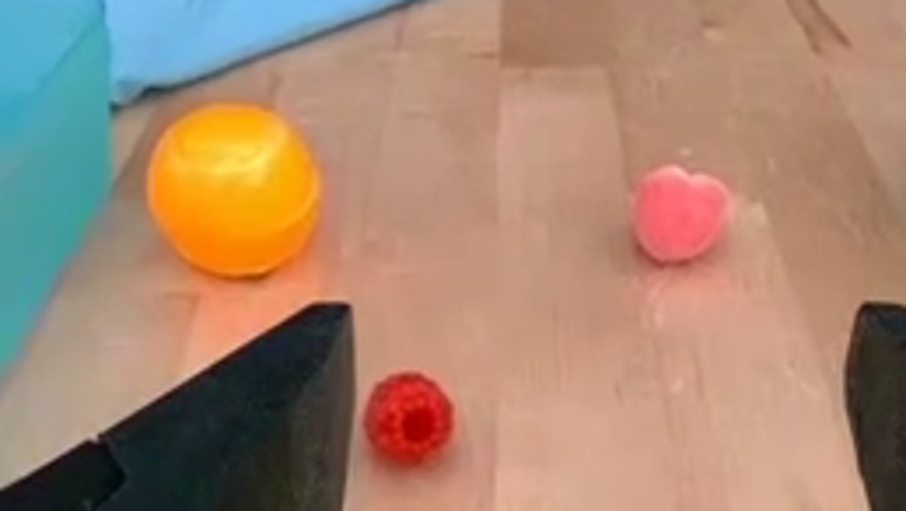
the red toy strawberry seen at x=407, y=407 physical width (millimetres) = 23
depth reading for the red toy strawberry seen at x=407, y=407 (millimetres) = 294
